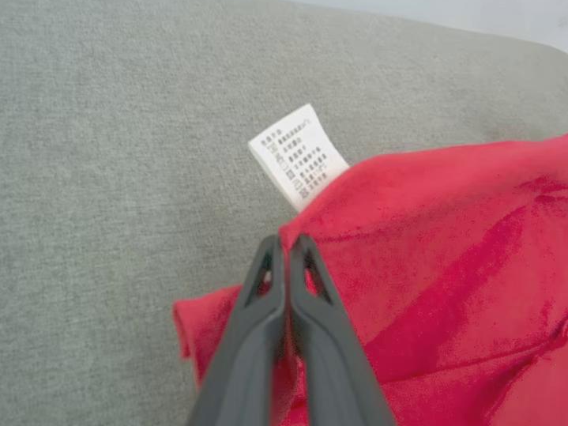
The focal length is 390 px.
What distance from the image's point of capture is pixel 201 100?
222 mm

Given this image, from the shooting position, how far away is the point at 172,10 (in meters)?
0.264

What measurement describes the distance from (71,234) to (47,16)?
0.496 feet

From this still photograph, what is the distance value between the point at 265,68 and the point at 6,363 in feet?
0.696

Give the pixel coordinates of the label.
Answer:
(297, 155)

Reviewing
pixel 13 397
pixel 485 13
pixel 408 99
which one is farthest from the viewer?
pixel 485 13

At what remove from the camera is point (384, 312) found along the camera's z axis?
0.569 feet

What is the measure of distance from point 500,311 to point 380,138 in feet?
0.405

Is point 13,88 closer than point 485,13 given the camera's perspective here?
Yes

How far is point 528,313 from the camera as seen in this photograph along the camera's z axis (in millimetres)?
211

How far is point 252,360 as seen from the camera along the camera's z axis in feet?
0.219

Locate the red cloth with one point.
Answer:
[483, 269]

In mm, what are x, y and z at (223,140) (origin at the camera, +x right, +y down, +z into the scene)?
(-33, -40, 211)

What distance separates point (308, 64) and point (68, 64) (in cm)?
15.8

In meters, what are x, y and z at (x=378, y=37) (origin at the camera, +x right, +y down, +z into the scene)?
(0.085, -0.160, 0.348)

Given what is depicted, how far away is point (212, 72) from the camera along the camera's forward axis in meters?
0.239

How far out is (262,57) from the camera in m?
0.266

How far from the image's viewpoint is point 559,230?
0.831 ft

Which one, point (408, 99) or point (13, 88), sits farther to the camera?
point (408, 99)
